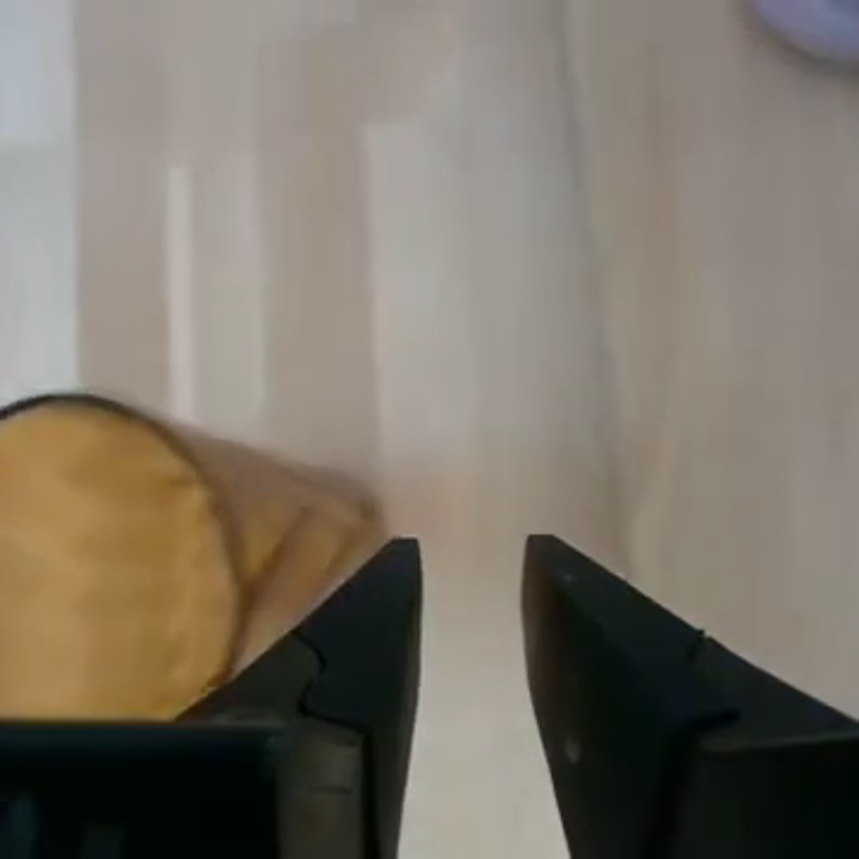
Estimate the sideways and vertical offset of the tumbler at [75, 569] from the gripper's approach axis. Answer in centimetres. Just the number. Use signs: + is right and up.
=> (-9.0, -3.8)
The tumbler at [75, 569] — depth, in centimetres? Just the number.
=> 18.5
